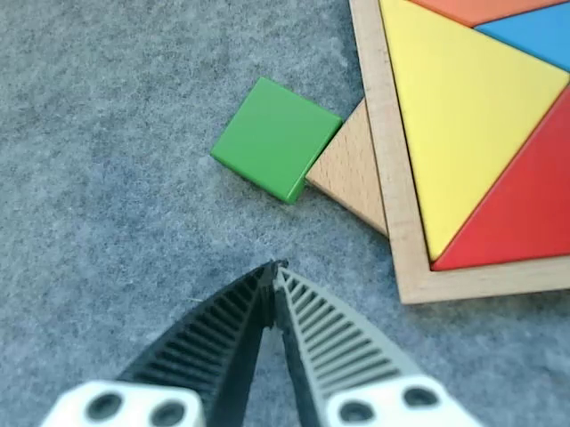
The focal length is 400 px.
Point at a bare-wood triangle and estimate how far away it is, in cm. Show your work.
Position in the image: (354, 170)
Endpoints: (307, 179), (376, 167)
Size in pixels = √((376 − 307)² + (179 − 167)²) = 70 px
Real size ≈ 2.4 cm
Depth = focal length × real size / size in pixels = 400 × 2.4 / 70 = 13.7 cm
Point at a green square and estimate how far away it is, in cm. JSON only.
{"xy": [279, 138], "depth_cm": 14.5}
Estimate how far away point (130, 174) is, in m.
0.172
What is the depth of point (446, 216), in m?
0.125
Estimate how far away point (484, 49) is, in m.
0.131
